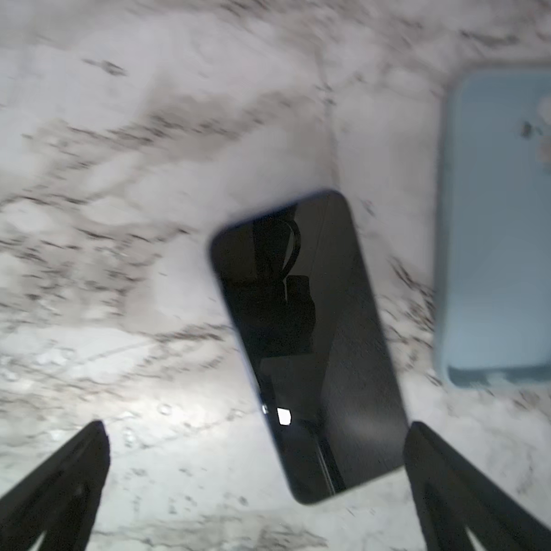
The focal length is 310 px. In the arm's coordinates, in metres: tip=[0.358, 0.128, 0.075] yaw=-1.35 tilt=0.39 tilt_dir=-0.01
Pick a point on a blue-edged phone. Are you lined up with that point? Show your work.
Blue-edged phone: at (307, 343)
Where the gripper would land: (244, 364)
Gap right in the image ≈ 0.032 m
Gap up in the image ≈ 0.009 m
Image right, in the arm's axes = (cos(yaw), sin(yaw)) = (cos(-1.35), sin(-1.35)) = (0.219, -0.976)
Image up, in the arm's axes = (-sin(yaw), cos(yaw)) = (0.976, 0.219)
Move = gap right × image right + gap up × image up = 0.032 × (0.219, -0.976) + 0.009 × (0.976, 0.219) = (0.016, -0.029) m
Target = tip + move = (0.358, 0.128) + (0.016, -0.029) = (0.374, 0.099) m
Distance to move = √(0.016² + (-0.029)²) = 0.033 m
Lined up (within 0.02 m)? 0.033 ≥ 0.02, so no
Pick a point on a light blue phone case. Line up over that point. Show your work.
Light blue phone case: at (513, 228)
Where the gripper would land: (244, 364)
Gap right in the image ≈ 0.144 m
Gap up in the image ≈ 0.063 m
Image right, in the arm's axes = (cos(yaw), sin(yaw)) = (cos(-1.35), sin(-1.35)) = (0.219, -0.976)
Image up, in the arm's axes = (-sin(yaw), cos(yaw)) = (0.976, 0.219)
Move = gap right × image right + gap up × image up = 0.144 × (0.219, -0.976) + 0.063 × (0.976, 0.219) = (0.093, -0.127) m
Target = tip + move = (0.358, 0.128) + (0.093, -0.127) = (0.451, 0.001) m
Distance to move = √(0.093² + (-0.127)²) = 0.157 m
Already lined up (within 0.02 m)? 0.157 ≥ 0.02, so no
